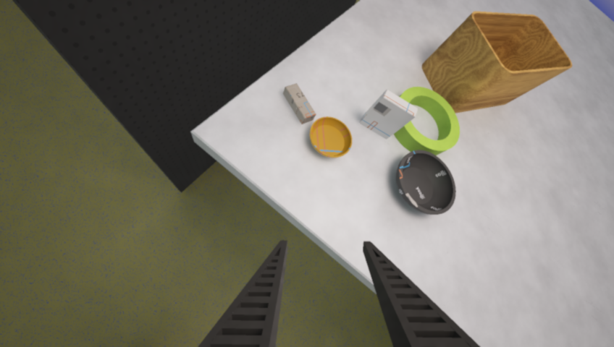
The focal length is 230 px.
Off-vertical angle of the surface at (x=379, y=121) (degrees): 0
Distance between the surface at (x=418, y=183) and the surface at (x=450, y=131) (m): 0.099
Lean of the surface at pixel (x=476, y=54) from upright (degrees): 0
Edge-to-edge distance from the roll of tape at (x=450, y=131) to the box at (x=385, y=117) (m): 0.007
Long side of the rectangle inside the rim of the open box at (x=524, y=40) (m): 0.176
